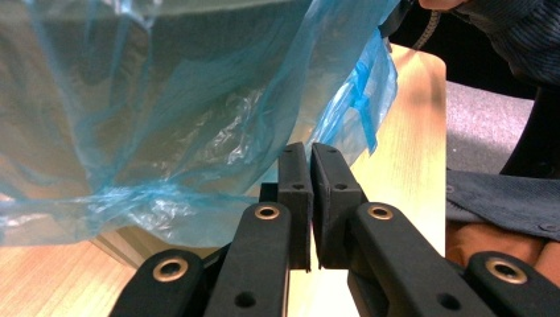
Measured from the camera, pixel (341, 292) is 20.3cm away.
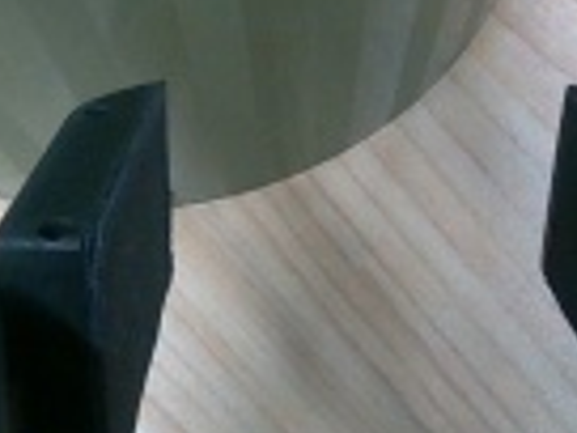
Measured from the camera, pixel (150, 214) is 9.4cm away.
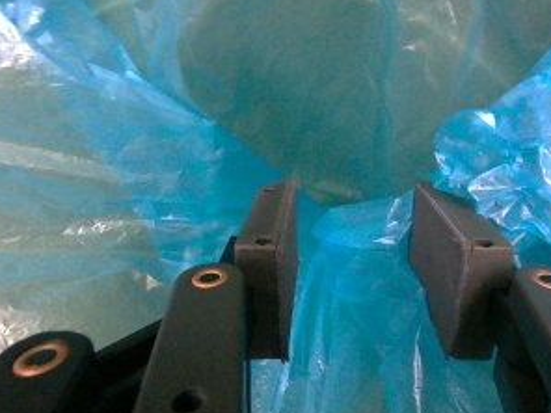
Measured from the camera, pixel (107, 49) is 11.7cm away.
